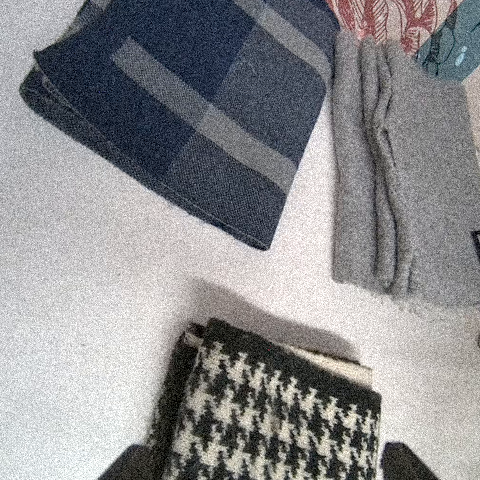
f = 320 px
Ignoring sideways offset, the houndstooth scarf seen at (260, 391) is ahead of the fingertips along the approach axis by 4.2 inches.
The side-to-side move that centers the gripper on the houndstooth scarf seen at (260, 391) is 0.2 inches left.
